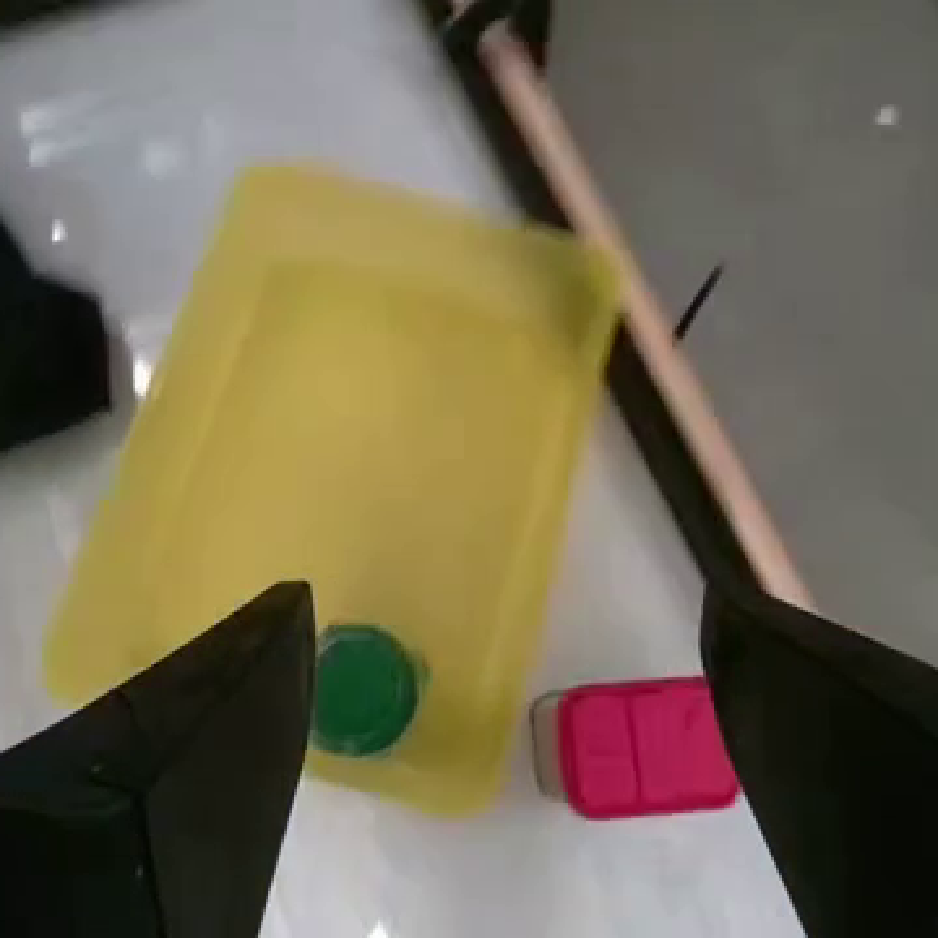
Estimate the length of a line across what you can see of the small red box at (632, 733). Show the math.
Real size: about 4.8 cm
Endpoints: (627, 682), (642, 817)
Apparent size = sqrt((642 - 627)^2 + (817 - 682)^2) = 136 px
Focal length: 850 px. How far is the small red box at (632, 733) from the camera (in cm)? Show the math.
Distance from the camera = focal length * real size / apparent size = 850 * 4.8 / 136 = 30.0 cm
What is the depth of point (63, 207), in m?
0.456
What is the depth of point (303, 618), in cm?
9.6
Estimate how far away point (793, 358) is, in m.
1.371
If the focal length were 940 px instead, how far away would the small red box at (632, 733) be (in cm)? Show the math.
Distance from the camera = focal length * real size / apparent size = 940 * 4.8 / 136 = 33.2 cm
